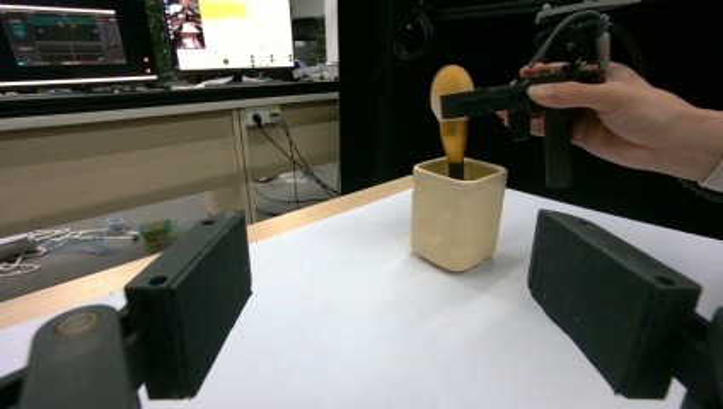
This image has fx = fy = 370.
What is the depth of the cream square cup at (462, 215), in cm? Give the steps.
Real size ~ 9.7 cm
Edge pixels: (411, 213), (500, 217)
Apparent size = sqrt((500 - 411)**2 + (217 - 213)**2) = 89 px
Distance from the camera = focal length * real size / apparent size = 370 * 9.7 / 89 = 40.3 cm
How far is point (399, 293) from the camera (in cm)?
37.9
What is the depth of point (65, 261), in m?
1.656
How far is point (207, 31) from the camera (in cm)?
171.6
